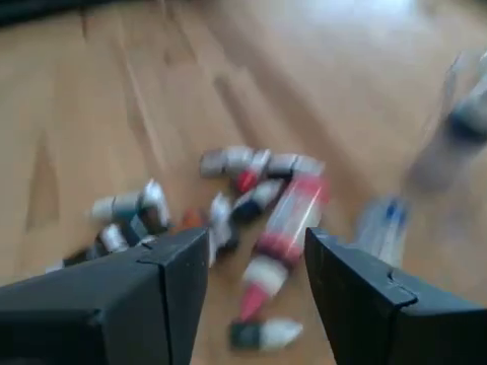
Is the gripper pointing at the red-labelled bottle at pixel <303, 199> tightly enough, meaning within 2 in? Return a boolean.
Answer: False
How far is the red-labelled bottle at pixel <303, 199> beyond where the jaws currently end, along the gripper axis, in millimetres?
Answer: 137 mm.
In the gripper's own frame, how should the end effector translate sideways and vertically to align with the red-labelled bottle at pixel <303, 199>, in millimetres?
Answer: Right by 46 mm, then down by 44 mm.
